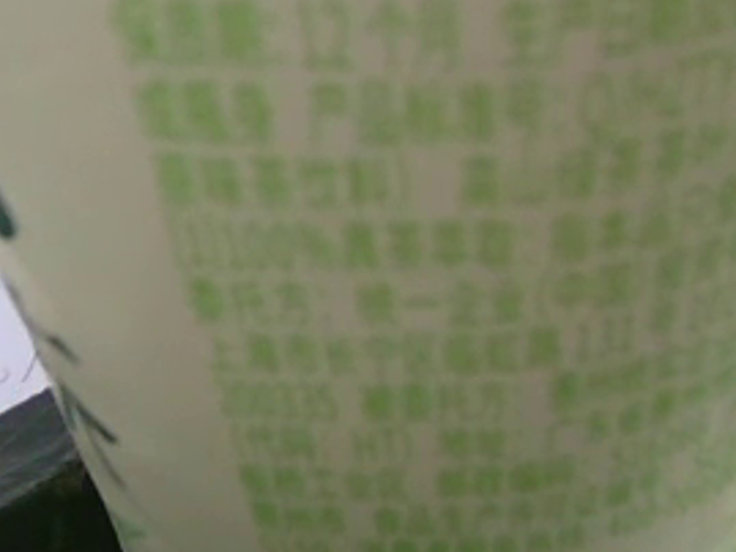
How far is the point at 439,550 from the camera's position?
0.226 ft

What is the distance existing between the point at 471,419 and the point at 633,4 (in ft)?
0.086

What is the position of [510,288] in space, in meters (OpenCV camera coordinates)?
(0.007, 0.001, 0.056)

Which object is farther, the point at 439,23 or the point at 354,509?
the point at 354,509

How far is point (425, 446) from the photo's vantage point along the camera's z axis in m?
0.063

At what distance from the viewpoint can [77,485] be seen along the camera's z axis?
0.261 feet

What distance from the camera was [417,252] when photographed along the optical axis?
2.14 inches

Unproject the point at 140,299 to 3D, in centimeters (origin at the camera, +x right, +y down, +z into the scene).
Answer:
(-1.2, 0.1, 5.9)

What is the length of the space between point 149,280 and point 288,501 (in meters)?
0.018

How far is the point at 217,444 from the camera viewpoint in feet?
0.217

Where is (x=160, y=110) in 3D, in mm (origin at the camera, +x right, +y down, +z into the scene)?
(-10, -8, 51)

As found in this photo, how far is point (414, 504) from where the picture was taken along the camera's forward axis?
66 mm

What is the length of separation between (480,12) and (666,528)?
1.54 inches

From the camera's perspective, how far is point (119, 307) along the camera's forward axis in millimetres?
61

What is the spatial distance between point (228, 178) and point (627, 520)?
3.4cm

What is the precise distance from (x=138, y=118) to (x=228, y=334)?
1.4 centimetres

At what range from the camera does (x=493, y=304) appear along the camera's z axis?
5.6cm

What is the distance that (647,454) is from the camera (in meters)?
0.065
